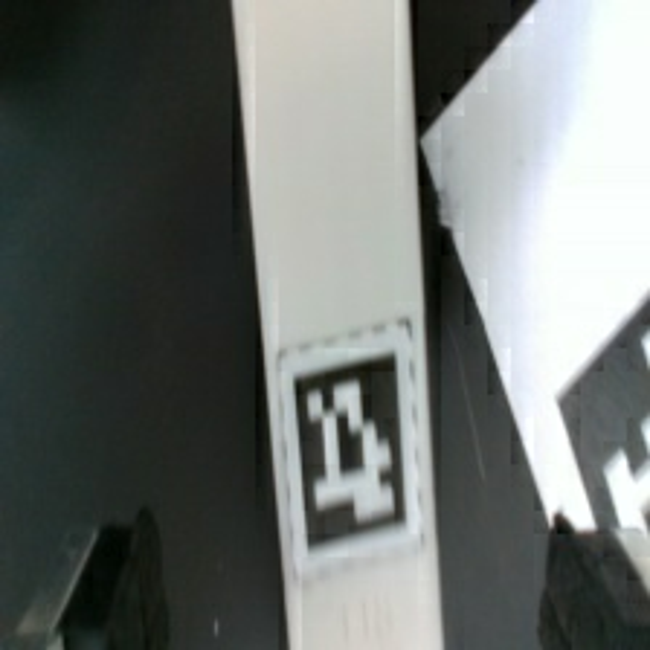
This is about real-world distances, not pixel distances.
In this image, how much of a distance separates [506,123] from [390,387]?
2.13 inches

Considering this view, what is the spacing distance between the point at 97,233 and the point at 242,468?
4.8 centimetres

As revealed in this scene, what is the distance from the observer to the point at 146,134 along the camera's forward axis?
11.0 centimetres

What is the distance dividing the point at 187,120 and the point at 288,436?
52 millimetres

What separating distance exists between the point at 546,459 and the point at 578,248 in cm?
3.3

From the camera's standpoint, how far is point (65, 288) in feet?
0.369

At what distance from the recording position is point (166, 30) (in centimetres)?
10.8

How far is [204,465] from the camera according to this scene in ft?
0.391

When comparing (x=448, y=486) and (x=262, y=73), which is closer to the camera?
(x=262, y=73)

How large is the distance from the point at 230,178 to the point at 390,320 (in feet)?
0.157

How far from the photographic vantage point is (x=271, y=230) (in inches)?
3.26

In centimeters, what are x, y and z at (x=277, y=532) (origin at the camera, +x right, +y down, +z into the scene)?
(-1.4, 3.2, 12.2)

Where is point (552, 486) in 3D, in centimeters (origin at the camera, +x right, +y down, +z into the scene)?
(6.1, 2.5, 12.5)

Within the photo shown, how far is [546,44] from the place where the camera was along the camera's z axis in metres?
0.113

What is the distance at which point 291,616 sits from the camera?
91 mm

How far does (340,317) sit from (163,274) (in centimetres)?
5.2

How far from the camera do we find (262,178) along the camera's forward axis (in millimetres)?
82

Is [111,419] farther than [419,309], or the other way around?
[111,419]

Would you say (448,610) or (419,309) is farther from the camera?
(448,610)

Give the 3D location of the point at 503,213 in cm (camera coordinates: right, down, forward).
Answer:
(4.4, -1.5, 11.6)

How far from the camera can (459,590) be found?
0.416 ft
